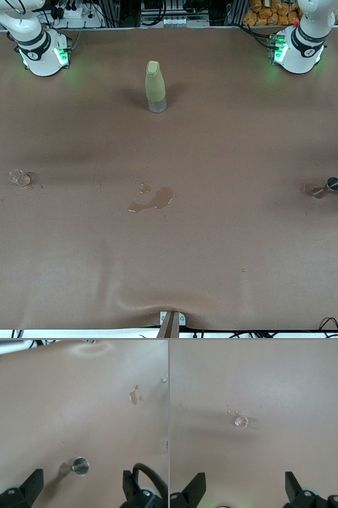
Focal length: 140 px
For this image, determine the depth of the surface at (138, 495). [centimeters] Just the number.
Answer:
10.0
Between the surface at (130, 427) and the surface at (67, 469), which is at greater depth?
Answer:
surface at (130, 427)
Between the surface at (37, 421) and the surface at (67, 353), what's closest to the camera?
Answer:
surface at (37, 421)
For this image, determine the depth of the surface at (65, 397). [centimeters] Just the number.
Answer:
54.8
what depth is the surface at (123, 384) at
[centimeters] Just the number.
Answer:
76.7
